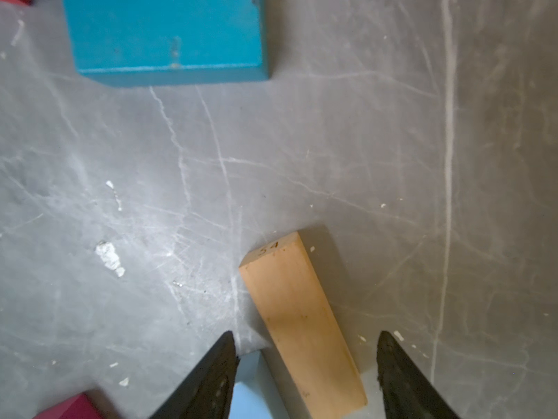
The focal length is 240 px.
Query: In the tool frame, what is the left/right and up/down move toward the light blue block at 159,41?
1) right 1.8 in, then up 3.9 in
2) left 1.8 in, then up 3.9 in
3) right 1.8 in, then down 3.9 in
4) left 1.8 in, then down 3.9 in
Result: 2) left 1.8 in, then up 3.9 in
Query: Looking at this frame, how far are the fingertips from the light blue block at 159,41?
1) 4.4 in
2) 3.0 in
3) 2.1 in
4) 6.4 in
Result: 1) 4.4 in
